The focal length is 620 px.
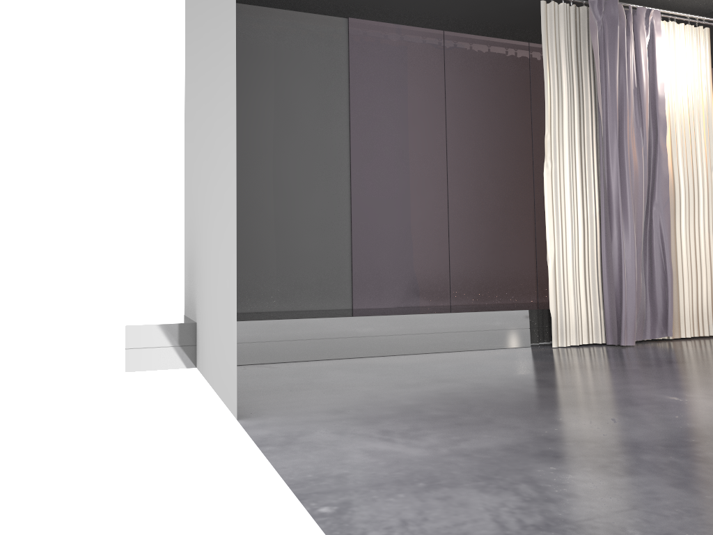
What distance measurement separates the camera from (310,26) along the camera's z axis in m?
5.63

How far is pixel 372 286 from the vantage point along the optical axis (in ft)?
18.5

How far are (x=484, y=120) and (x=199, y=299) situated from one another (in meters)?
3.56

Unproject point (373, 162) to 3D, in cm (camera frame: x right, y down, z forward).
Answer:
(16, -69, 573)

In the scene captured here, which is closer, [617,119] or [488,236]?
[617,119]

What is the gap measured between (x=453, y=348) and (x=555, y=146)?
185cm

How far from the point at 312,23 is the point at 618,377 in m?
3.98

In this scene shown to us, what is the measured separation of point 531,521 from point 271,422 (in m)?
1.30

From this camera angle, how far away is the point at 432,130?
5.97 meters

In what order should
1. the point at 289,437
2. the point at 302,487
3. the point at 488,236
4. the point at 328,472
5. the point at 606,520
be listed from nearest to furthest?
1. the point at 606,520
2. the point at 302,487
3. the point at 328,472
4. the point at 289,437
5. the point at 488,236

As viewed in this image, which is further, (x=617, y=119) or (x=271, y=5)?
(x=271, y=5)

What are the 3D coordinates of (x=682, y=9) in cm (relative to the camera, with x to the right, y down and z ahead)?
(300, -209, 568)

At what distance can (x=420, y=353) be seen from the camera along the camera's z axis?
15.3 ft

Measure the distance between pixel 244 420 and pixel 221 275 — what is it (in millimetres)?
761

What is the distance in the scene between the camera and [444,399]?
293cm

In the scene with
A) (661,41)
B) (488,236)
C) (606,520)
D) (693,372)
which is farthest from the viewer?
(488,236)

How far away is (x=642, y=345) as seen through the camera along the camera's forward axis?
4966mm

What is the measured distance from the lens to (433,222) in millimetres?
5910

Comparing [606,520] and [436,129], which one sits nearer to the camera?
[606,520]

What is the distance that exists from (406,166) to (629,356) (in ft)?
8.45

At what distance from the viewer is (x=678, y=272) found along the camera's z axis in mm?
5423

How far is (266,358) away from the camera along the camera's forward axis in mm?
4265

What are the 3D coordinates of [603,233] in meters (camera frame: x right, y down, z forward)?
(2.01, -0.03, 5.02)
